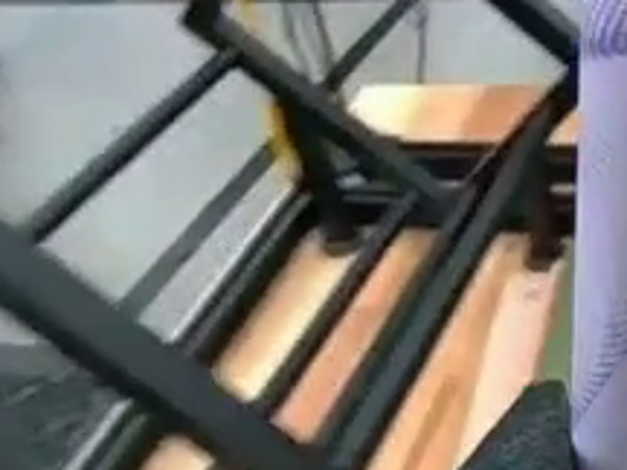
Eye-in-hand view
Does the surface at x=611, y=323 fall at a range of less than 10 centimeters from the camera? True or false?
True.
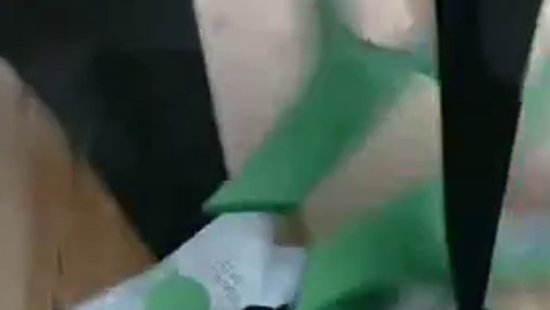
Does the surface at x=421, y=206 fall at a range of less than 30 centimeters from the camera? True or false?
True.
